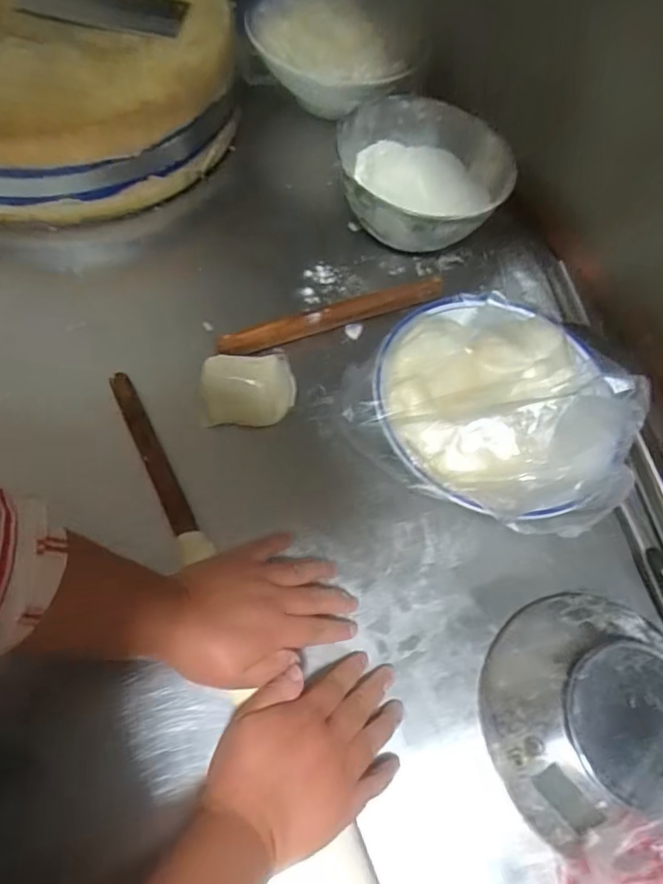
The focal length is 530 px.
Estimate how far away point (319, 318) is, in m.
0.567
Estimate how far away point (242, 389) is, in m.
0.495
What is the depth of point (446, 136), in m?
0.584
